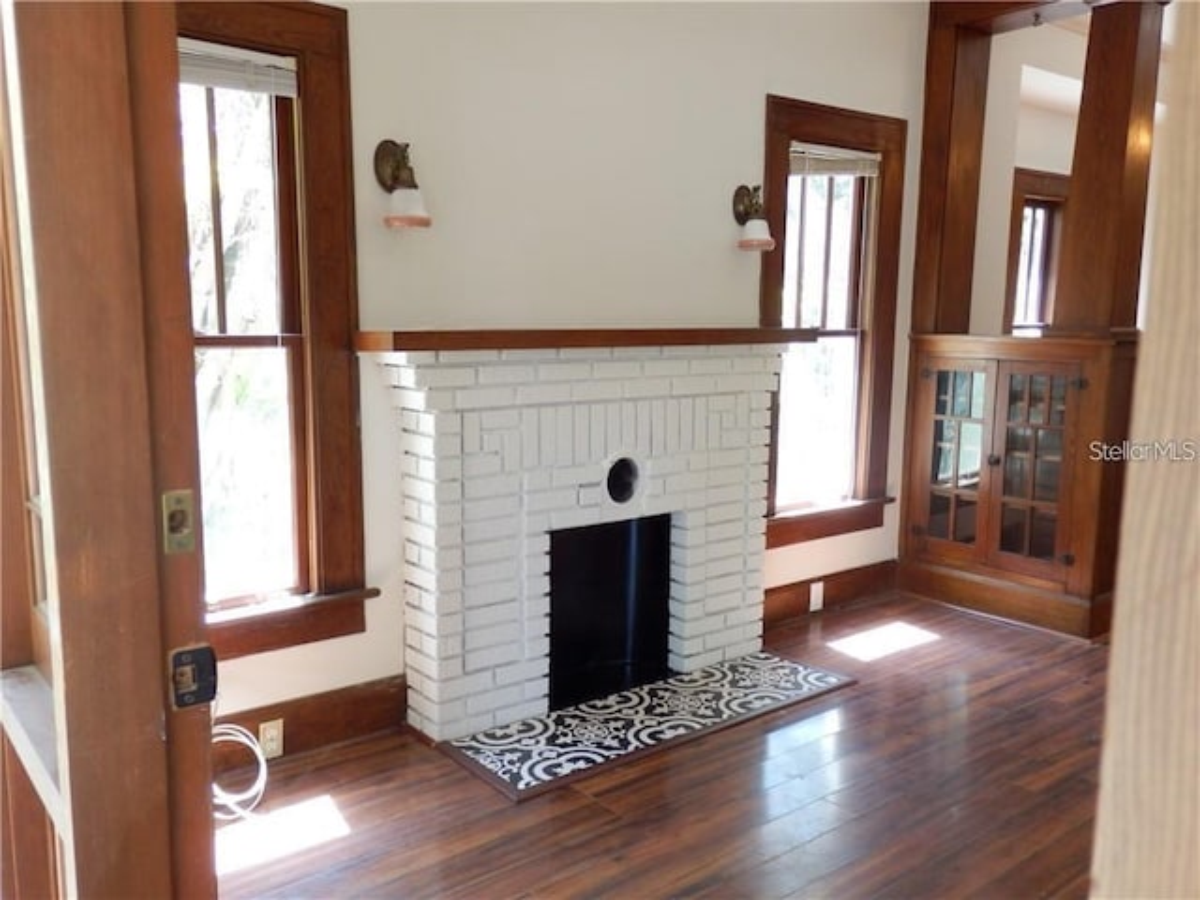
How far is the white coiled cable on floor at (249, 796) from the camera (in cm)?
282.4
